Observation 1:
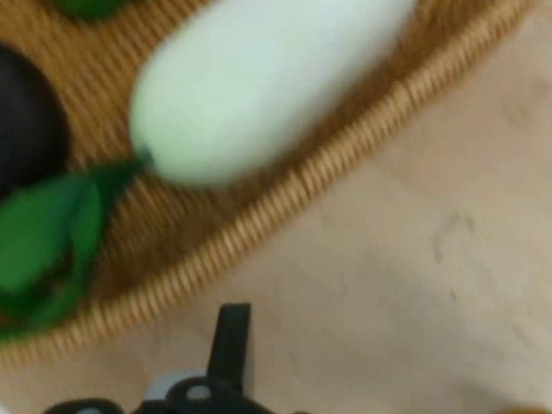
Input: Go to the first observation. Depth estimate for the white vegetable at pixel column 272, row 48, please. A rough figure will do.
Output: around 292 millimeters
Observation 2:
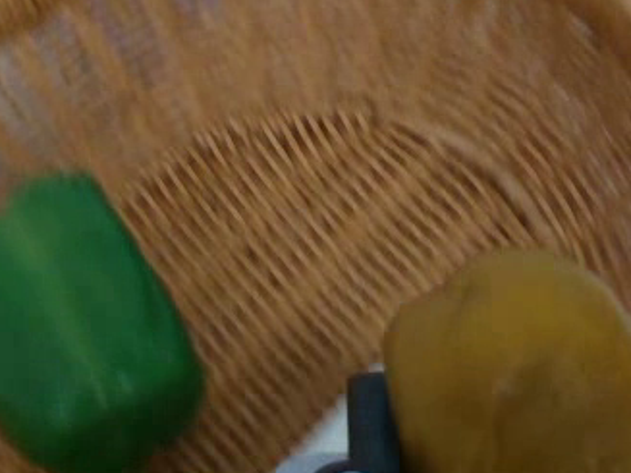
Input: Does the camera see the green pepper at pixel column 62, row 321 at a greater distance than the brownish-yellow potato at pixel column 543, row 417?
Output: yes
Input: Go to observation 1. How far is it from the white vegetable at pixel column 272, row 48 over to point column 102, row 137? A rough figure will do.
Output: around 86 millimeters
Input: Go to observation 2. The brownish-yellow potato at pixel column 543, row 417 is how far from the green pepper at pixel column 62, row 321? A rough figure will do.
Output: around 188 millimeters
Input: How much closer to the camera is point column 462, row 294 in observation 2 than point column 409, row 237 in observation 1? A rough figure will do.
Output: 133 millimeters
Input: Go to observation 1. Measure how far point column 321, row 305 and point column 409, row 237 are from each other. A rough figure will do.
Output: around 42 millimeters
